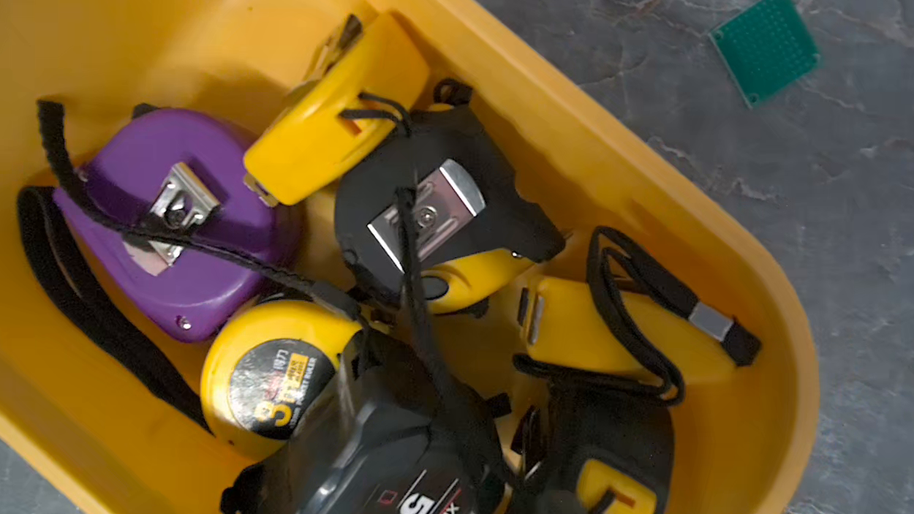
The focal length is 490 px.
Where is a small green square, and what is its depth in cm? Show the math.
Location: (765, 43)
Opposite edges: (728, 69), (805, 27)
Size in the image = sqrt((805 - 728)**2 + (69 - 27)**2) = 88 px
True size ~ 3.1 cm
Distance = focal length * true size / size in the image = 490 * 3.1 / 88 = 17.3 cm
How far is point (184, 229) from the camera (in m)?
0.16
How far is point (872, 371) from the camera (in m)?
0.18
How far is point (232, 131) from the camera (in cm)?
16.7
